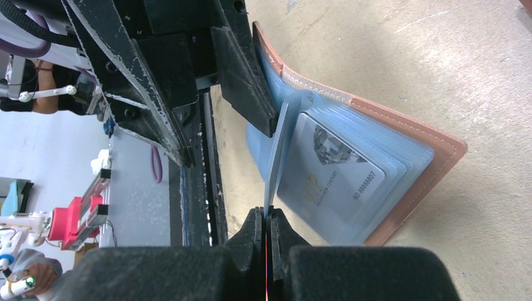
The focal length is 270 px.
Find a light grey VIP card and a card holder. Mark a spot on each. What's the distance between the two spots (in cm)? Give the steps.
Light grey VIP card: pixel (331, 179), depth ~ 14.7 cm
Card holder: pixel (448, 147), depth ~ 12.6 cm
Offset in the image plane ~ 5.3 cm
Depth offset = 14.7 - 12.6 = 2.1 cm
Distance = sqrt(offset in the image plane**2 + depth offset**2) = sqrt(5.3**2 + 2.1**2) = 5.7 cm
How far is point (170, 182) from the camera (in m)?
0.460
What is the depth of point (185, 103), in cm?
20.0
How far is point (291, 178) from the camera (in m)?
0.169
